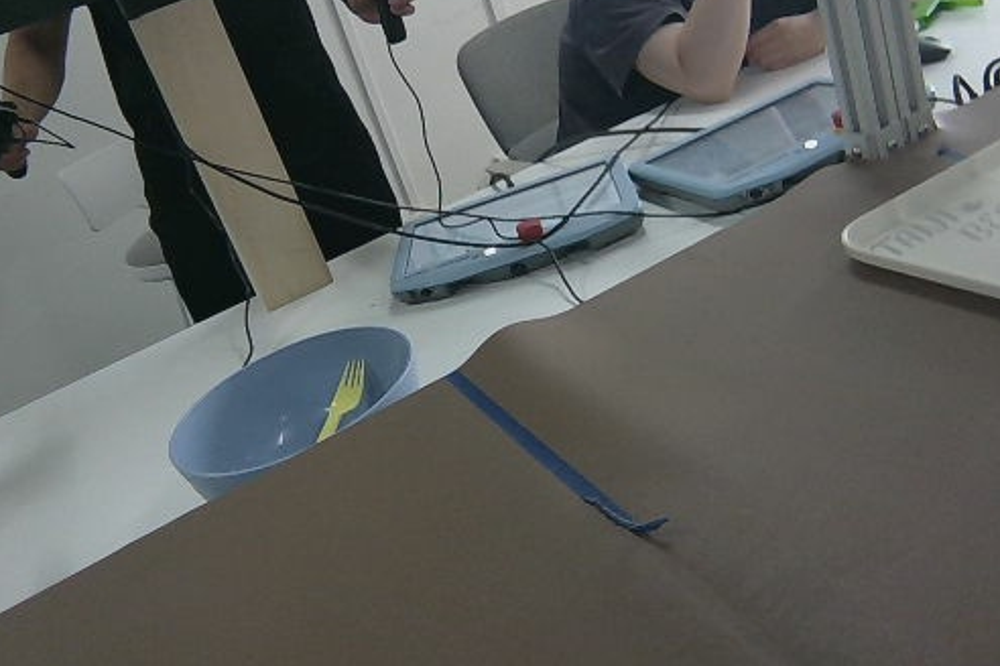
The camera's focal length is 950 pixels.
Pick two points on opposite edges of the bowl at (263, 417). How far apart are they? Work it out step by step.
Actual size ≈ 19.6 cm
Edge pixels: (172, 463), (407, 338)
Size in pixels = √((407 − 172)² + (463 − 338)²) = 266 px
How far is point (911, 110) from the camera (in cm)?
72.2
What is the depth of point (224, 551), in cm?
54.2
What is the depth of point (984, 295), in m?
0.515
